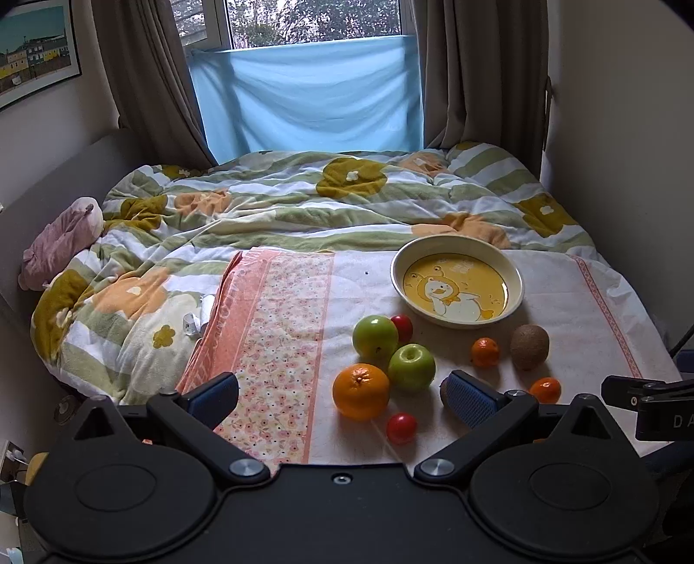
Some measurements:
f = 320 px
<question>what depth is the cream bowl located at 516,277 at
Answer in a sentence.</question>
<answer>The cream bowl located at 516,277 lies at roughly 43.9 cm from the camera.</answer>
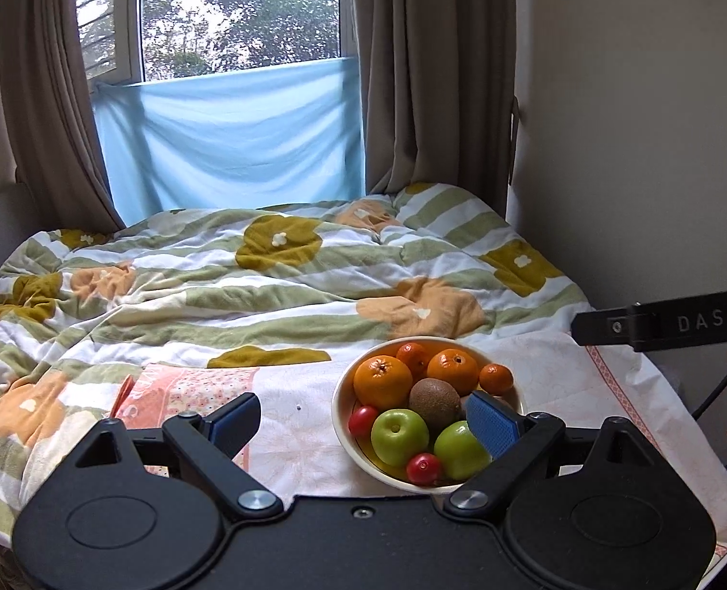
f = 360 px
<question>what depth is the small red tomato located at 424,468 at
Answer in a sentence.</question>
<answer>The small red tomato located at 424,468 lies at roughly 27.5 cm from the camera.</answer>
